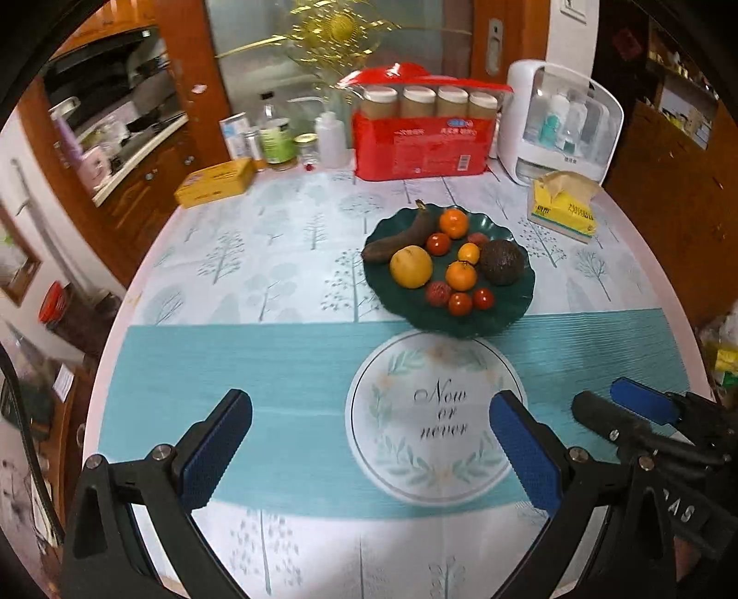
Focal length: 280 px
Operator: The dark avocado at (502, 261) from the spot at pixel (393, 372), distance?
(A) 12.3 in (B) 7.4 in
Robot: (B)
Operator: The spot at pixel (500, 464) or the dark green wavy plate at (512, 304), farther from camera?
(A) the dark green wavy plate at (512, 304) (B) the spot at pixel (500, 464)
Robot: (A)
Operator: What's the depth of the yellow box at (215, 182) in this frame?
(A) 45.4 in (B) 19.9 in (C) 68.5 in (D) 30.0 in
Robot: (B)
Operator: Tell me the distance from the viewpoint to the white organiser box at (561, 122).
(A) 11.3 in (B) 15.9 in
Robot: (B)
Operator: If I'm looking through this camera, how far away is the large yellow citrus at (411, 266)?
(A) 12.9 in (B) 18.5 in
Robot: (A)
